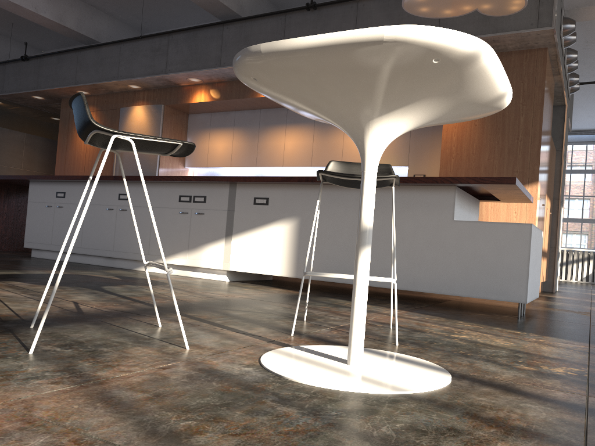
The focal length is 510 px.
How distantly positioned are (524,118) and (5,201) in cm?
670

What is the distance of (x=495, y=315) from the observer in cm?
366

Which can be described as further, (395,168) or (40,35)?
(40,35)

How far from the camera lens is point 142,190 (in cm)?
530

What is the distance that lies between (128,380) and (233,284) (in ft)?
10.4

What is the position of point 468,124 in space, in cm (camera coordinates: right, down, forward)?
(169, -125, 587)

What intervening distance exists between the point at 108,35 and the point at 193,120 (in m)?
2.02

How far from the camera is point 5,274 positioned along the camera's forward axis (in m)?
3.85

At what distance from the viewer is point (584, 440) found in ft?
3.77

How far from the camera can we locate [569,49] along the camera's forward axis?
650cm

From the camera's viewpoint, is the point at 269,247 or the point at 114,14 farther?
the point at 114,14

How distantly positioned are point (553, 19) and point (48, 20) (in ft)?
23.0

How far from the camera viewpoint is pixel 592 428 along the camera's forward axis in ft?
4.05

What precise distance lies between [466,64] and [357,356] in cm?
94

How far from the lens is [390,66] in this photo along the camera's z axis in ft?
4.50

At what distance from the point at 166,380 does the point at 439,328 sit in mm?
1749

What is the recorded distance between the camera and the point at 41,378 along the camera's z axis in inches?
51.0

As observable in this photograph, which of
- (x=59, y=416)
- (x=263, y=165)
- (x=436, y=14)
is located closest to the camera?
(x=59, y=416)

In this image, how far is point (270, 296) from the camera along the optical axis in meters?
3.74

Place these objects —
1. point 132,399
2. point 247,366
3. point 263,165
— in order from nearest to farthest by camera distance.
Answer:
point 132,399 → point 247,366 → point 263,165

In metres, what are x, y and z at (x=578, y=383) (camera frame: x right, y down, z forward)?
(0.86, 0.49, 1.70)

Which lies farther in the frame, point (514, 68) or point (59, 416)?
point (514, 68)

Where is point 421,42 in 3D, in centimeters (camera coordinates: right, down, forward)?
(25, -48, 128)
